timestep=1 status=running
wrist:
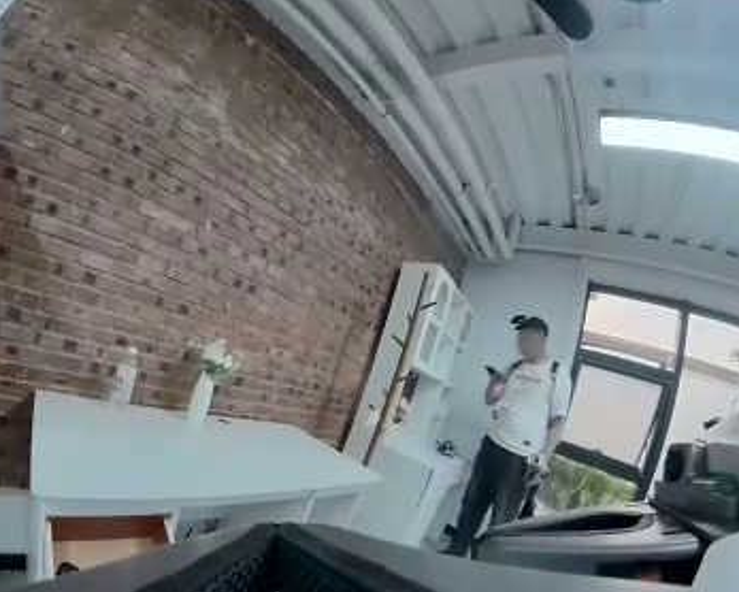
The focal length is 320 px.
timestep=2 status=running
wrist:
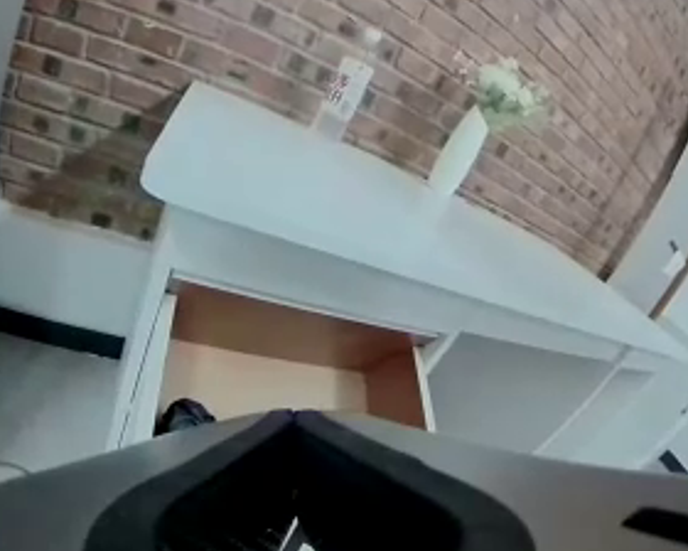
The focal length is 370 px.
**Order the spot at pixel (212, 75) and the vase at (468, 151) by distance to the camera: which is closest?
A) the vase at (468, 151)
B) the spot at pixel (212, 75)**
B) the spot at pixel (212, 75)

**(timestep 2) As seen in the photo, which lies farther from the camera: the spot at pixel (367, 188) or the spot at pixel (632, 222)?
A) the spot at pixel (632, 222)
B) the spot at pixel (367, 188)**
A) the spot at pixel (632, 222)

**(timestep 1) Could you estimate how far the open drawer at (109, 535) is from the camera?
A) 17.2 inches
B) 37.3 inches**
A) 17.2 inches

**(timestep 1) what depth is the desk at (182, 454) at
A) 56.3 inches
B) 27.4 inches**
B) 27.4 inches

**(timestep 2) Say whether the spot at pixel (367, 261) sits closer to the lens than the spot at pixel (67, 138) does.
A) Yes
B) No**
A) Yes

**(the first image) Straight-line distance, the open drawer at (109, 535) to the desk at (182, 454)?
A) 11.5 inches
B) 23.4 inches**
A) 11.5 inches

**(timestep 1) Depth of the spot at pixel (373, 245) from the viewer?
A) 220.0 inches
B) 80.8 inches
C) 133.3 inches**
B) 80.8 inches

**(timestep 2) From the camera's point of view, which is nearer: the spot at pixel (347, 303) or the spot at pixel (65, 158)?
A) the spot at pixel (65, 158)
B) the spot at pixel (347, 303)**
B) the spot at pixel (347, 303)

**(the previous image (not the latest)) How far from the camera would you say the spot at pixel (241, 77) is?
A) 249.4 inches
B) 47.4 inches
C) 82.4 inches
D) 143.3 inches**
B) 47.4 inches

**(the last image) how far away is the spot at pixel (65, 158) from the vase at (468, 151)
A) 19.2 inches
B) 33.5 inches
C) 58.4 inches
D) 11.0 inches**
B) 33.5 inches

